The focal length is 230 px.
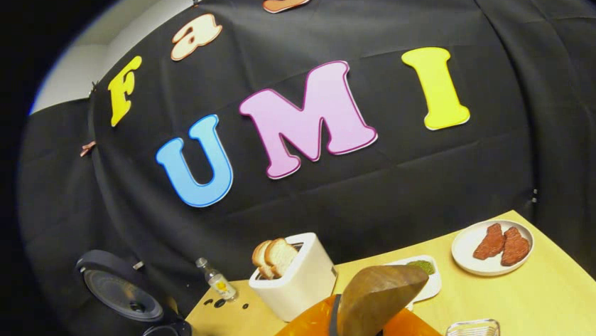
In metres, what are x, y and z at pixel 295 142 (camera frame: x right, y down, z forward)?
(-0.008, -0.085, 0.677)

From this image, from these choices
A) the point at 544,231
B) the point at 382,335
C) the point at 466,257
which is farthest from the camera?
the point at 544,231

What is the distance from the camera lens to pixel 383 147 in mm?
630

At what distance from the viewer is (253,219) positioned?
0.75 metres

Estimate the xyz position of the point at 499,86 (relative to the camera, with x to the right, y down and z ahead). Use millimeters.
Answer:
(649, -358, 510)

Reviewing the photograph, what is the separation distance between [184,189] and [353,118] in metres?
0.65

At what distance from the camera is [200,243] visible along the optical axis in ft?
2.62

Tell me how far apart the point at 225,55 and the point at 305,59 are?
28.7 centimetres

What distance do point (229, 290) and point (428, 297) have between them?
593 millimetres

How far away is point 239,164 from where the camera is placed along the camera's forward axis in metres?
0.72

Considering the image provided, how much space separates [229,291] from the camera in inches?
24.38

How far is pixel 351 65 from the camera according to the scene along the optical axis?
2.012 ft

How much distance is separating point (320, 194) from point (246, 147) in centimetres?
28.3

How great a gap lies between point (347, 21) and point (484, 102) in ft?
1.79

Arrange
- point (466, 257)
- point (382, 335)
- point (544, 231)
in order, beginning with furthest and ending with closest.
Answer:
point (544, 231) → point (466, 257) → point (382, 335)

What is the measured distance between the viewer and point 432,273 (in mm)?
393

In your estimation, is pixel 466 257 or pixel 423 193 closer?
pixel 466 257

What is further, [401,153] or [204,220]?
[204,220]

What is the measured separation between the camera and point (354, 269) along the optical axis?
560mm

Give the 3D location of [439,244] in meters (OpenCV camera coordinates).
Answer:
(0.371, 0.229, 0.492)

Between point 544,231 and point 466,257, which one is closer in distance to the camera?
point 466,257

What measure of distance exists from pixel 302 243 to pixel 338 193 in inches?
8.76

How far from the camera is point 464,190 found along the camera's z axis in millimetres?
594
